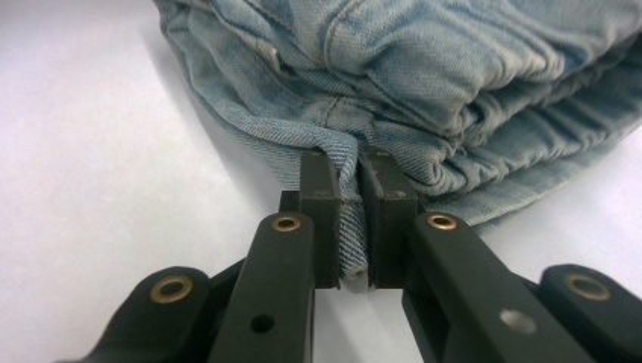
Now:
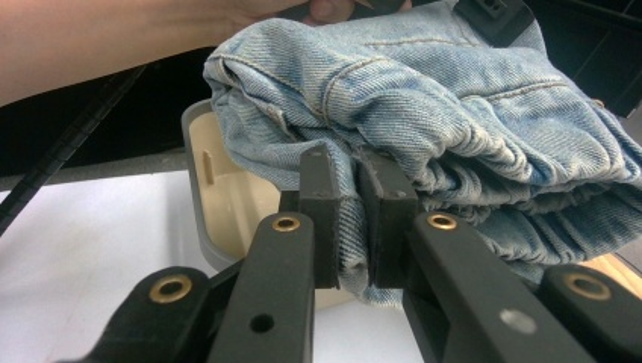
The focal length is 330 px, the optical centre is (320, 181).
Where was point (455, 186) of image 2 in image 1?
moved
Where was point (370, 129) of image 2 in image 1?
moved
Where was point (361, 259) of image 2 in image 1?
moved
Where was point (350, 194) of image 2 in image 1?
moved
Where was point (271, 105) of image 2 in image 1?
moved
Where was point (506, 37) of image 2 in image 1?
out of view
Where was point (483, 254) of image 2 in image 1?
on the gripper
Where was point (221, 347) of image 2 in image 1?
on the gripper
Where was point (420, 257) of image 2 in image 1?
on the gripper
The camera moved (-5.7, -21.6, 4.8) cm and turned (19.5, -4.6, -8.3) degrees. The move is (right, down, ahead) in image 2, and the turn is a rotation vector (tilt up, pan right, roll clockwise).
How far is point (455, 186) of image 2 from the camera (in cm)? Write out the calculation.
Same point in image 1: it moved, so can't triangulate
Depth by eye ≈ 11.3 cm
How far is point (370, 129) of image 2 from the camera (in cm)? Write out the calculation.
Same point in image 1: it moved, so can't triangulate
Depth by eye ≈ 10.3 cm
